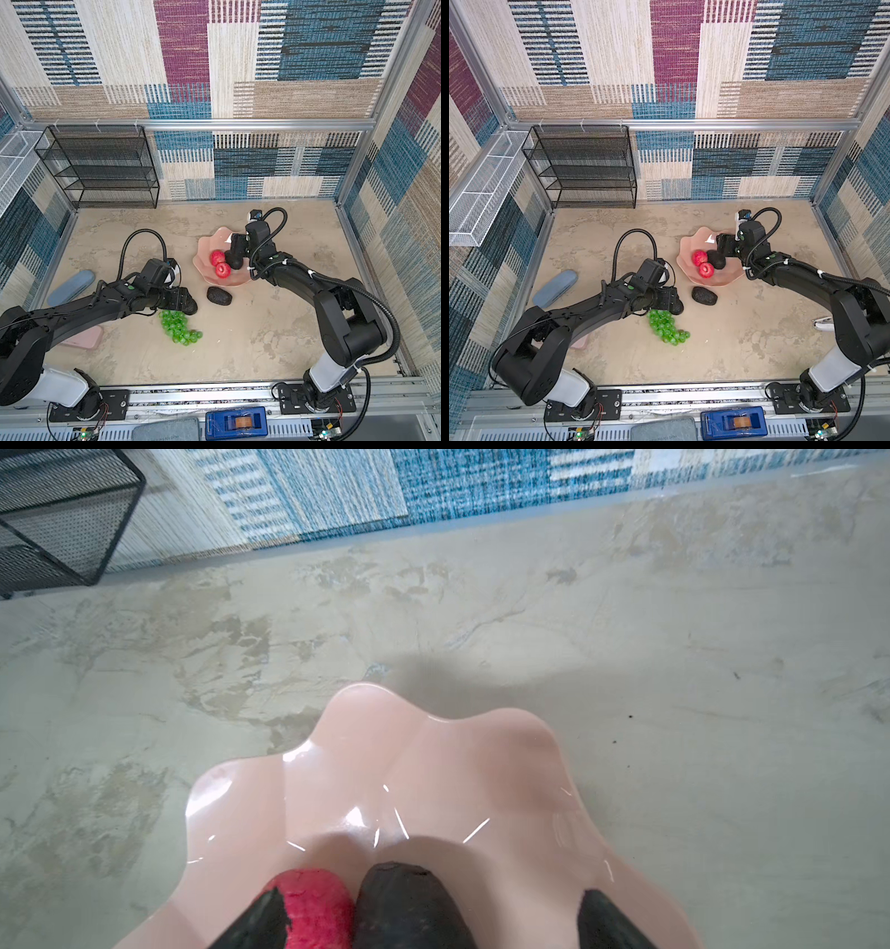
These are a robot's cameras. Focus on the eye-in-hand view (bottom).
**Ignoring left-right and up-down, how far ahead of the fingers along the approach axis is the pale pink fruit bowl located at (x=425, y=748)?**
Close to 4.7 in.

